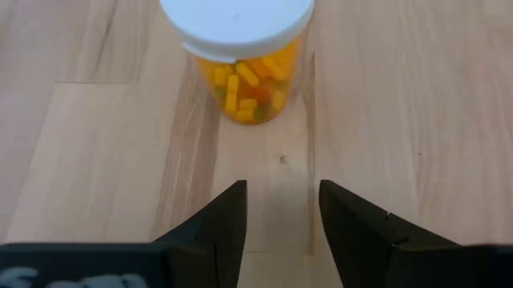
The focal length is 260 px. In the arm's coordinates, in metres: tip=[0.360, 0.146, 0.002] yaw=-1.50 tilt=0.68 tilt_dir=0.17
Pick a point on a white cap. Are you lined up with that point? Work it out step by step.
White cap: pixel (232, 30)
Going straight down, the gripper lands at: (282, 193)
Gap right in the image ≈ -0.014 m
Gap up in the image ≈ 0.035 m
Image right, in the arm's axes = (cos(yaw), sin(yaw)) = (cos(-1.50), sin(-1.50)) = (0.071, -0.997)
Image up, in the arm's axes = (-sin(yaw), cos(yaw)) = (0.997, 0.071)
Move = gap right · image right + gap up · image up = -0.014 · (0.071, -0.997) + 0.035 · (0.997, 0.071) = (0.034, 0.016) m
New position = tip + move = (0.360, 0.146) + (0.034, 0.016) = (0.394, 0.162) m
Distance to move = √(0.034² + 0.016²) = 0.038 m
Lined up (within 0.02 m)? 0.038 ≥ 0.02, so no
